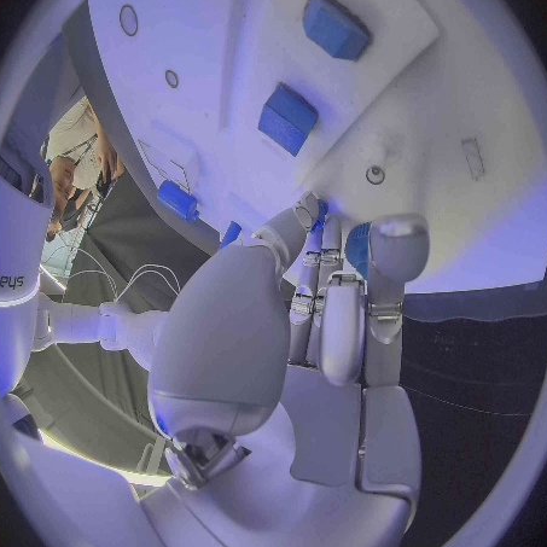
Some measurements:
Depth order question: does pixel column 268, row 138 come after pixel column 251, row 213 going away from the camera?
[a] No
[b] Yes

[a]

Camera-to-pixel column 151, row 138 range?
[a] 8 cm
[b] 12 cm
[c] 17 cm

[b]

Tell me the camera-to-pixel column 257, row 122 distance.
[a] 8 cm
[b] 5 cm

[a]

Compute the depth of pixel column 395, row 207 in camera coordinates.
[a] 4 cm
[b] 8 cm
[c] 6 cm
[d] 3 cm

[b]

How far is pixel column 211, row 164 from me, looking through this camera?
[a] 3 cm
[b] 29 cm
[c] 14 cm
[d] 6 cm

[c]

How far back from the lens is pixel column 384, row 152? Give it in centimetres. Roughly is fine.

6 cm.

